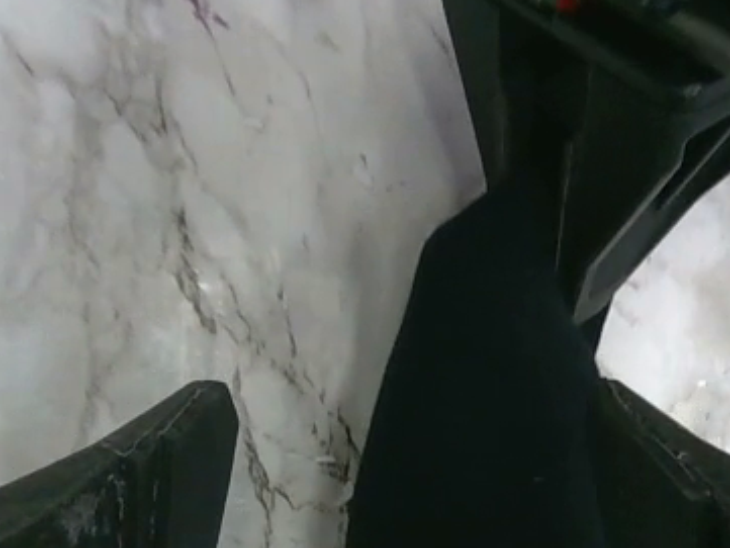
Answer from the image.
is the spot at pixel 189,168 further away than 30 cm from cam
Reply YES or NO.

NO

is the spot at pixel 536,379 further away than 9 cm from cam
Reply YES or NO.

YES

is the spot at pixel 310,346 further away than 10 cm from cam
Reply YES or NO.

YES

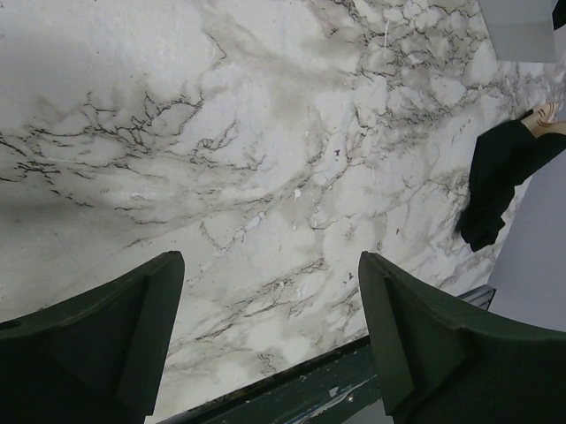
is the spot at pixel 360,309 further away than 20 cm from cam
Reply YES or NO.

YES

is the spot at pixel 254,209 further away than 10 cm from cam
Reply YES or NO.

YES

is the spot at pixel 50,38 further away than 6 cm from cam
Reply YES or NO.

YES

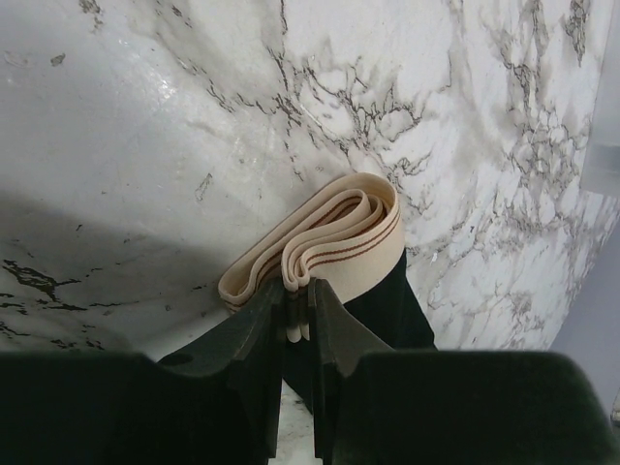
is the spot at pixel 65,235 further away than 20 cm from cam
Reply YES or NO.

NO

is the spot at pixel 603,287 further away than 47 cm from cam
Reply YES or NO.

YES

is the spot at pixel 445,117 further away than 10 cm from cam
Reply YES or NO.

YES

